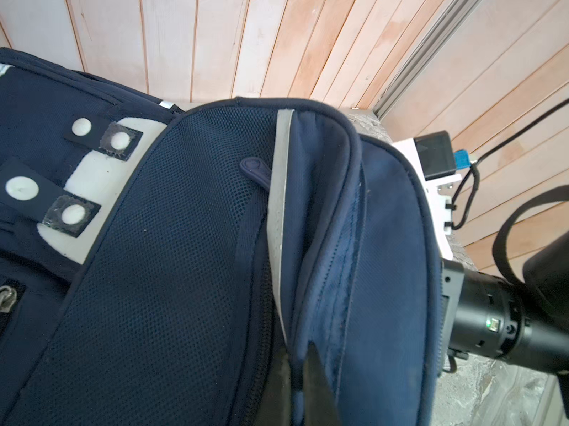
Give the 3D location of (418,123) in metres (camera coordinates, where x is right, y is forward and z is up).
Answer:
(0.387, 0.673, 0.242)

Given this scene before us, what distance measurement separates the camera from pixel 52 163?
0.626ft

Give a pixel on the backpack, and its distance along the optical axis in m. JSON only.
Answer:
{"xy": [168, 295], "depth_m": 0.127}

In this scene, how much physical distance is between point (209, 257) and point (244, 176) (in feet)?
0.15

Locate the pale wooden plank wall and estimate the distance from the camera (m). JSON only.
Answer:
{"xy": [294, 48], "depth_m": 0.472}

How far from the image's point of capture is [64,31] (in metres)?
0.32

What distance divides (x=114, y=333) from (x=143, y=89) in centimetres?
40.8

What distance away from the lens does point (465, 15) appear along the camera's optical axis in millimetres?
536

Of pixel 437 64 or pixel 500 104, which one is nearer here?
pixel 500 104

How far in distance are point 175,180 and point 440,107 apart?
2.357 ft

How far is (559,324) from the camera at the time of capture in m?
0.14

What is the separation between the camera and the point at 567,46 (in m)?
0.43

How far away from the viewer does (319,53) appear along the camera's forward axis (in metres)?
0.50

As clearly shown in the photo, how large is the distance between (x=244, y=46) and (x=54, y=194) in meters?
0.37

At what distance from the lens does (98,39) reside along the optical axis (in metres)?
0.34

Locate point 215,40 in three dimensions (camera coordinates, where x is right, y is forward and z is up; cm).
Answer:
(-11.0, 39.9, 26.1)

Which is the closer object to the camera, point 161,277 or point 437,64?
point 161,277

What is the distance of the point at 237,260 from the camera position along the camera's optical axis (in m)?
0.13

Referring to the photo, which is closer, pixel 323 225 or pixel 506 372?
pixel 323 225
